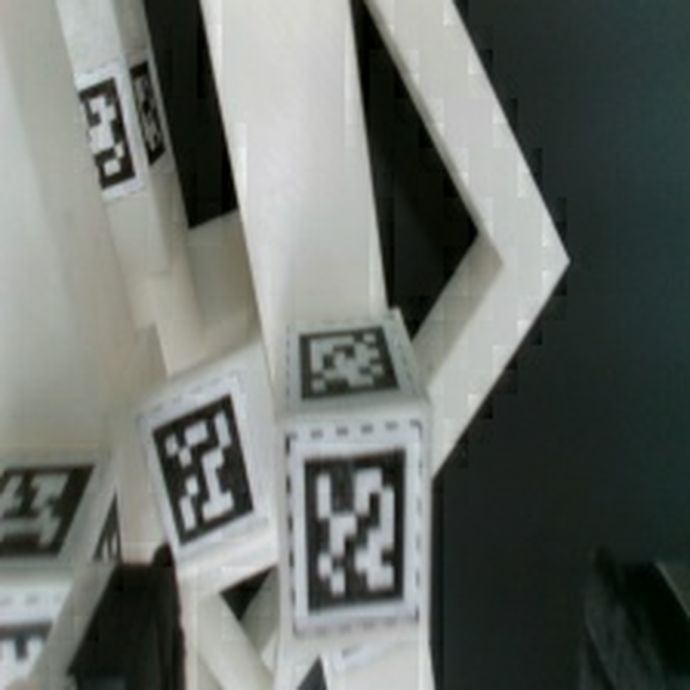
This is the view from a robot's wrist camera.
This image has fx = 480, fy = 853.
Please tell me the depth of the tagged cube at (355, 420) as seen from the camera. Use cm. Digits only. 8.3
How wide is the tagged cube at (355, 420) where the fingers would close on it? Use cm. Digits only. 2.5
